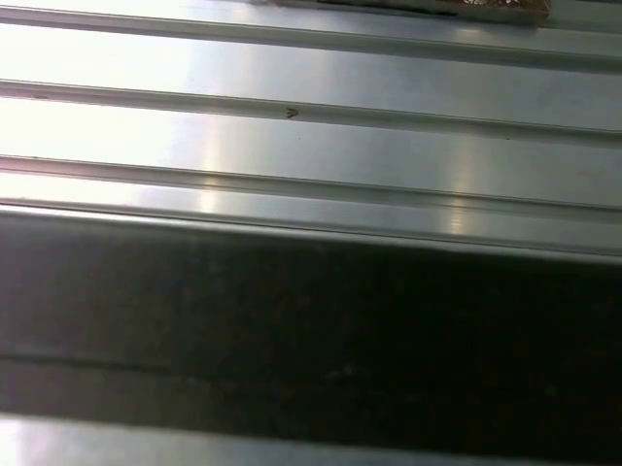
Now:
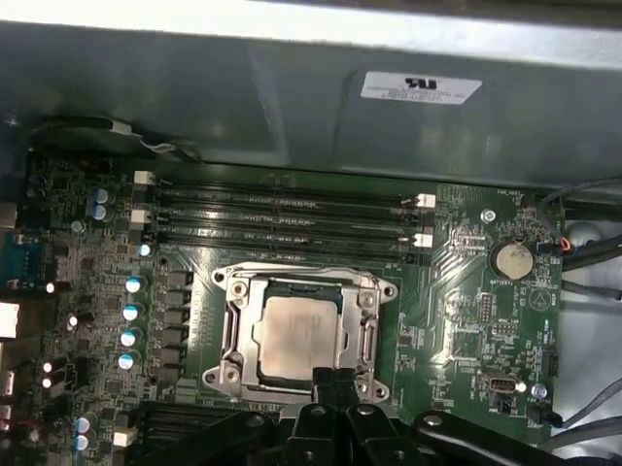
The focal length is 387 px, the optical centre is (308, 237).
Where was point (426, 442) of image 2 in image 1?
on the gripper
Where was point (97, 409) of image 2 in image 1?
out of view
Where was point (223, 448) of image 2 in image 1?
on the gripper
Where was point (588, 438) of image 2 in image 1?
out of view
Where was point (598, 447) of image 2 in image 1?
out of view
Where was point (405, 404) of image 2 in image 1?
out of view
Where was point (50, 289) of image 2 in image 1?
out of view
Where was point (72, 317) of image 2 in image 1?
out of view
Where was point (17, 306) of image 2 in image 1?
out of view
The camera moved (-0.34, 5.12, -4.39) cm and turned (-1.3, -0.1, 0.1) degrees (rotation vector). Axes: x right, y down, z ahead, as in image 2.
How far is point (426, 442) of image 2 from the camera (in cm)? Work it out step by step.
Same point in image 1: it moves with the camera, so can't triangulate
Depth by eye ≈ 10.3 cm
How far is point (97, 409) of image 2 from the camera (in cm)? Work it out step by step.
Same point in image 1: out of view, so can't triangulate
Depth by eye ≈ 21.1 cm
